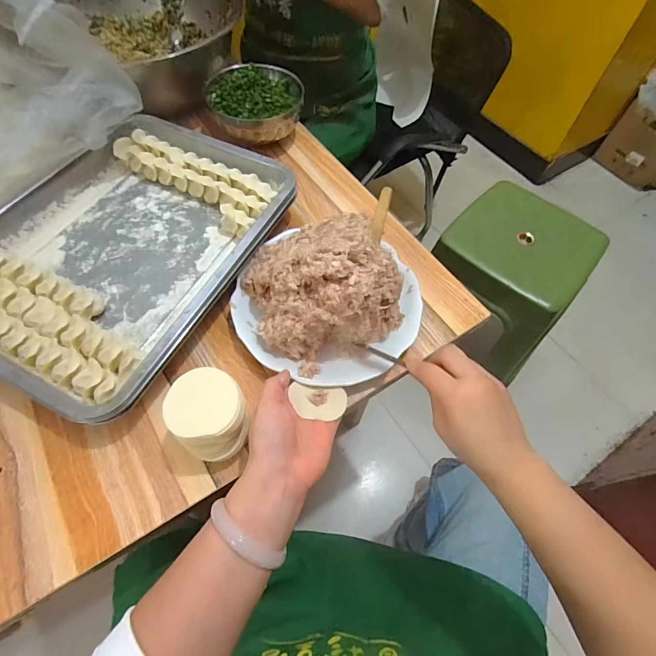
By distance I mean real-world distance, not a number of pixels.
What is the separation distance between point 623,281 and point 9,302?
6.299 feet

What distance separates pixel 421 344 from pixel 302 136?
0.42m

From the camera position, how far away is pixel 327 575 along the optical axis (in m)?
0.52

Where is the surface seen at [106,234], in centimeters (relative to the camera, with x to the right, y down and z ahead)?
(-28.8, -12.2, 49.2)

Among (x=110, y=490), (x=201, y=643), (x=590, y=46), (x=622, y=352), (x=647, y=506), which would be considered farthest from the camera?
(x=622, y=352)

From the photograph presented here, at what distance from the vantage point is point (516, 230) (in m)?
0.84

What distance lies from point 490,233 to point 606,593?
2.326ft

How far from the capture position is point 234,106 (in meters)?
0.59

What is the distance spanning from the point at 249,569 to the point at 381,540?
754mm

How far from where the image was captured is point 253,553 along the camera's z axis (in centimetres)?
27.6

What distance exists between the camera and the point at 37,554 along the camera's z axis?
33.4 cm

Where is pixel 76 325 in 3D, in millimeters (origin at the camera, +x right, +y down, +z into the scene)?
(-263, -2, 395)

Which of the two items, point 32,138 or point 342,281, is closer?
point 342,281

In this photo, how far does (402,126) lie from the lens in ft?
3.48

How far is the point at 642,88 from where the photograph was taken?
4.300 feet

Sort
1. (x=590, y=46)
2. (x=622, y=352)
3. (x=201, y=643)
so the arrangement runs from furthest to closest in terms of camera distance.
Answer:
(x=622, y=352) > (x=590, y=46) > (x=201, y=643)

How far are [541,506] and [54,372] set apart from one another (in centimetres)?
45.4

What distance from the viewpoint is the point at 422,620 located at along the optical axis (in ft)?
1.49

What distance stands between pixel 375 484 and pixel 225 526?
0.81 meters

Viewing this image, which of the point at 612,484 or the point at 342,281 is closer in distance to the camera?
the point at 342,281

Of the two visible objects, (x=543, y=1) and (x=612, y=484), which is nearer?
(x=612, y=484)

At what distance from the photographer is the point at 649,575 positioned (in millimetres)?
272

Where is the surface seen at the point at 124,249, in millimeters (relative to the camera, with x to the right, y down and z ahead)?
(-258, -99, 479)
